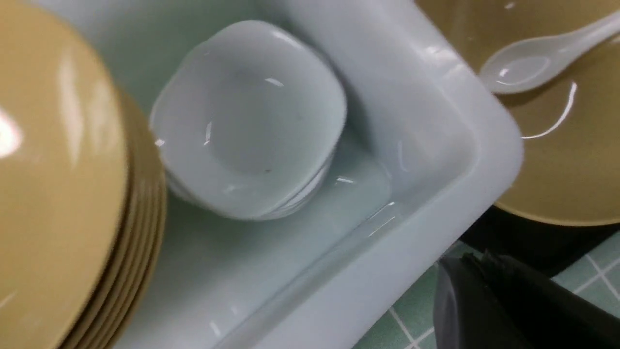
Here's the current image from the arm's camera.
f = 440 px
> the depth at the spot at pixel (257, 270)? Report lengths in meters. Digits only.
0.339
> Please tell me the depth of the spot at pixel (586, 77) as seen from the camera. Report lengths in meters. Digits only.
0.351
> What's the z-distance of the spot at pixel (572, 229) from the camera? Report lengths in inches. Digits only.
13.1
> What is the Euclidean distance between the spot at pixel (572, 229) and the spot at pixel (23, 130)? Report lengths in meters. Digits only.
0.381
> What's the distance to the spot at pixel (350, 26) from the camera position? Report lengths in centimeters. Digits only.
26.5
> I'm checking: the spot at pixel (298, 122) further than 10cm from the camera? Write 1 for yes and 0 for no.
1
